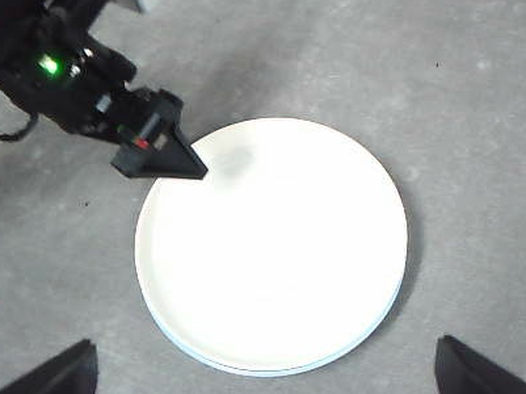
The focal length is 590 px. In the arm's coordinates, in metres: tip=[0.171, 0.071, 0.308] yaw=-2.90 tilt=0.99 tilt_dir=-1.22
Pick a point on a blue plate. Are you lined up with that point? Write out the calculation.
Blue plate: pixel (231, 364)
Where the gripper would land if it went straight down: below the picture
Gap right in the picture ≈ -0.065 m
Gap up in the picture ≈ 0.101 m
Picture right, in the arm's axes = (cos(yaw), sin(yaw)) = (cos(-2.90), sin(-2.90)) = (-0.971, -0.239)
Picture up, in the arm's axes = (-sin(yaw), cos(yaw)) = (0.239, -0.971)
Move = gap right × picture right + gap up × picture up = -0.065 × (-0.971, -0.239) + 0.101 × (0.239, -0.971) = (0.087, -0.083) m
New position = tip + move = (0.171, 0.071) + (0.087, -0.083) = (0.258, -0.012) m
Length of the move = √(0.087² + (-0.083)²) = 0.120 m
Lined up (within 0.02 m)? 0.120 ≥ 0.02, so no
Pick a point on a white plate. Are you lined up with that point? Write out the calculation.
White plate: pixel (276, 243)
Where the gripper would land if it went straight down: below the picture
Gap right in the picture ≈ -0.035 m
Gap up in the picture ≈ 0.200 m
Picture right, in the arm's axes = (cos(yaw), sin(yaw)) = (cos(-2.90), sin(-2.90)) = (-0.971, -0.239)
Picture up, in the arm's axes = (-sin(yaw), cos(yaw)) = (0.239, -0.971)
Move = gap right × picture right + gap up × picture up = -0.035 × (-0.971, -0.239) + 0.200 × (0.239, -0.971) = (0.082, -0.186) m
New position = tip + move = (0.171, 0.071) + (0.082, -0.186) = (0.253, -0.115) m
Length of the move = √(0.082² + (-0.186)²) = 0.203 m
Lined up (within 0.02 m)? 0.203 ≥ 0.02, so no
